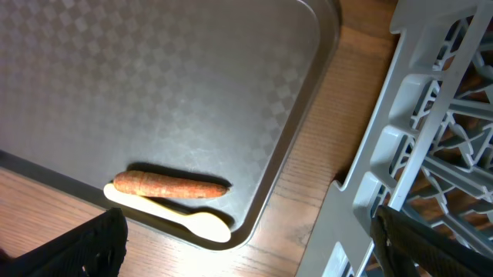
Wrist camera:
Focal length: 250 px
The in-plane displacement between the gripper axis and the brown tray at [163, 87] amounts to 87 mm left and 9 mm up.
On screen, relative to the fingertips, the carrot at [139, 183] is higher.
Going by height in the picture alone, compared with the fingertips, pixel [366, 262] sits lower.
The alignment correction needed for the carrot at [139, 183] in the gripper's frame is 114 mm left and 86 mm down.
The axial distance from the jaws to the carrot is 152 mm.
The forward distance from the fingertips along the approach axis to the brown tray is 191 mm.
